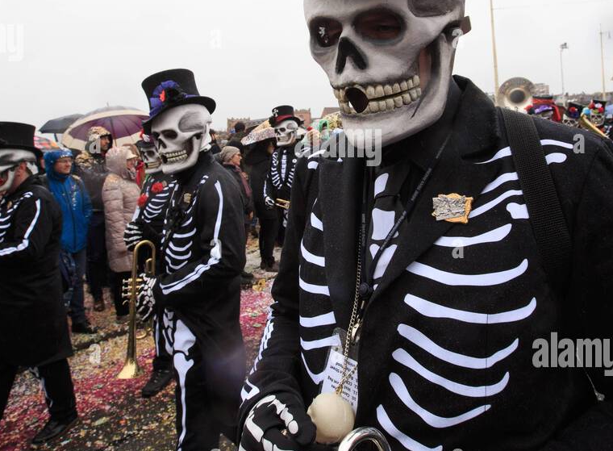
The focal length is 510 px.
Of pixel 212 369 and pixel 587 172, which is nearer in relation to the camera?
pixel 587 172

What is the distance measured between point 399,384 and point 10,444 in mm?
4662

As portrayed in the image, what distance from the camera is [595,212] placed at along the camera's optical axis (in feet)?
4.14

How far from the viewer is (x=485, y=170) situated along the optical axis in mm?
1416

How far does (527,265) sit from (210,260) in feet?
8.74

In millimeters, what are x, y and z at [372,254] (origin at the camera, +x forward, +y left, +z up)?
(1549, -201, -85)

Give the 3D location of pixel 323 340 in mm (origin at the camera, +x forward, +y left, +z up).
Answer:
(1667, -57, -364)

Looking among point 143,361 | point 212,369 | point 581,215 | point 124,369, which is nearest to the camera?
point 581,215

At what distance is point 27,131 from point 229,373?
307 cm

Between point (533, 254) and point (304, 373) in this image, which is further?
point (304, 373)

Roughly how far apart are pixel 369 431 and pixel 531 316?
51 cm

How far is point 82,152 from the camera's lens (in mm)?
9946

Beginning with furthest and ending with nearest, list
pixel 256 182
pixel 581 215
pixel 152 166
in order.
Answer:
pixel 256 182, pixel 152 166, pixel 581 215

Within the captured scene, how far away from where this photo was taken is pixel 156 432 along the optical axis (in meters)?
4.82

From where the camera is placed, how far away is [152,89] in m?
4.62

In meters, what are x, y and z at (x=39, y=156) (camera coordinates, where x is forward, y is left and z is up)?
(5.02, 2.54, 0.68)

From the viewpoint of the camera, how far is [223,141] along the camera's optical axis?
744 inches

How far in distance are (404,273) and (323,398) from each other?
400mm

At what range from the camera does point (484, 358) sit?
4.31 ft

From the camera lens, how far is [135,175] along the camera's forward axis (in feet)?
27.0

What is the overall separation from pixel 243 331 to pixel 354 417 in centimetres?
534

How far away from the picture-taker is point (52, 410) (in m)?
4.90

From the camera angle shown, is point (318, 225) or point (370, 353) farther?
point (318, 225)
